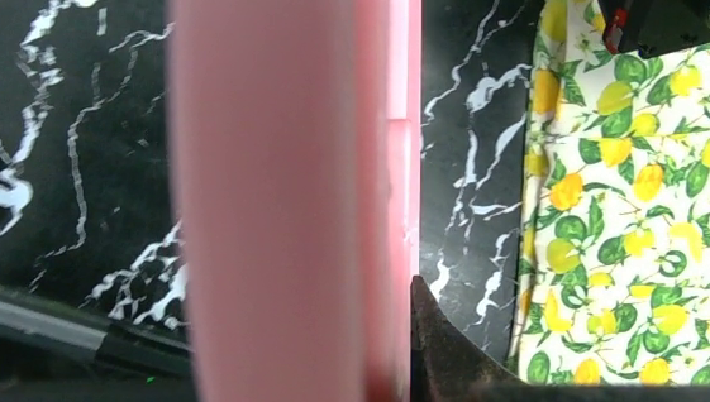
What is the true 3D distance from the point at x=470, y=347 to the point at x=15, y=188?
Answer: 0.253 meters
The point at x=642, y=68 is how far from the camera?
Answer: 0.293 meters
Which lies at the greater depth: the point at x=15, y=188 or the point at x=556, y=282?
Answer: the point at x=556, y=282
distance from the point at x=642, y=68 to the point at x=465, y=377?
Answer: 0.277 meters
Checking: how far is the point at x=465, y=377 from my camera right now?
Answer: 0.077 meters
What's the camera's distance to the point at x=687, y=138?
Answer: 0.316 meters
What is the depth value of the point at x=439, y=134?
Answer: 0.295 meters
How far is the point at x=470, y=347 from where the picture was taken?
Answer: 0.091 meters
